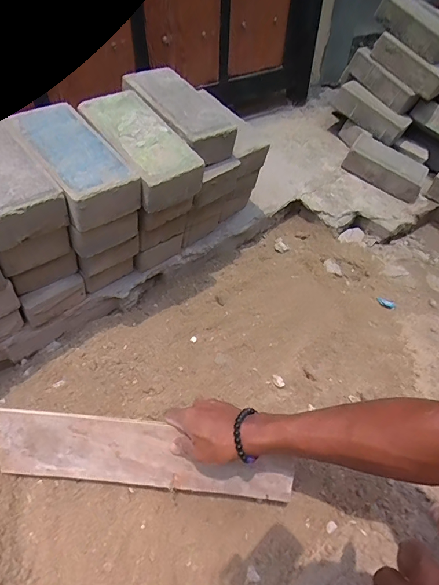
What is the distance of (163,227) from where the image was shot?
69.3 centimetres

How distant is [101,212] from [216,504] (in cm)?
44.2

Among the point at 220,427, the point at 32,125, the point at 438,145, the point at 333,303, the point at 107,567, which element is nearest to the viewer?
the point at 220,427

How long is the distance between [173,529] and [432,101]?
115.7 cm

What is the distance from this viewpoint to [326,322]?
787mm

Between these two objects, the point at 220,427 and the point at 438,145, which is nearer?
the point at 220,427

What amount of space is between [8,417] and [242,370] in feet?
1.204

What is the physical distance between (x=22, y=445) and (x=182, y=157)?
462 millimetres

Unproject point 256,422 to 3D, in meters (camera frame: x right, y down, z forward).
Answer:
(0.042, 0.149, 0.450)

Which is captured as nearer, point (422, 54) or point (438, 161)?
point (422, 54)

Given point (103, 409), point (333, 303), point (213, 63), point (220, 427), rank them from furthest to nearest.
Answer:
point (213, 63) → point (333, 303) → point (103, 409) → point (220, 427)

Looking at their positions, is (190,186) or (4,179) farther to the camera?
(190,186)

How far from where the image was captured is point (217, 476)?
518 mm

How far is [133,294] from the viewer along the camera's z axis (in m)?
0.764

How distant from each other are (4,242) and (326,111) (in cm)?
103.4

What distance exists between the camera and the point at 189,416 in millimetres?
479

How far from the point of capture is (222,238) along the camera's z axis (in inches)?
33.67

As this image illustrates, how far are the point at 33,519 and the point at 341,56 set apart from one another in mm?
1410

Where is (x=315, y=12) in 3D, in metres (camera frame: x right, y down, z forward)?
(0.247, -0.718, 1.005)

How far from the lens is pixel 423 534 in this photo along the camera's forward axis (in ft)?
1.848

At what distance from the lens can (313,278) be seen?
0.860 m

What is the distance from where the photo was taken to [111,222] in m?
0.587

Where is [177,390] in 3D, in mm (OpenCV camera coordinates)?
(-71, 165, 664)
